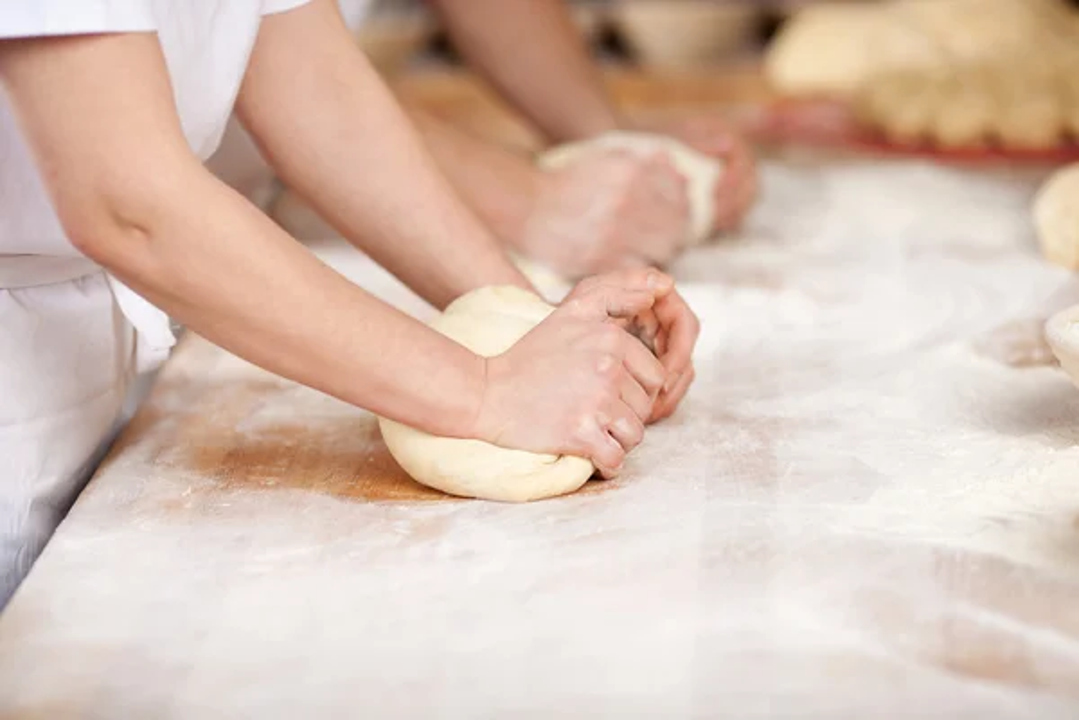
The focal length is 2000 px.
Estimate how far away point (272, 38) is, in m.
1.36
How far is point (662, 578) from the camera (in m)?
1.14
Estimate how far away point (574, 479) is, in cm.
124.1
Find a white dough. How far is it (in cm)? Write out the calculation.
Pixel: (475, 456)
Endpoints: (486, 288), (486, 499)
Apparent size = 499 - 288 = 211 px
Physical size ≈ 13.0 cm
Depth = focal length * physical size / apparent size = 2000 * 13.0 / 211 = 123.2 cm
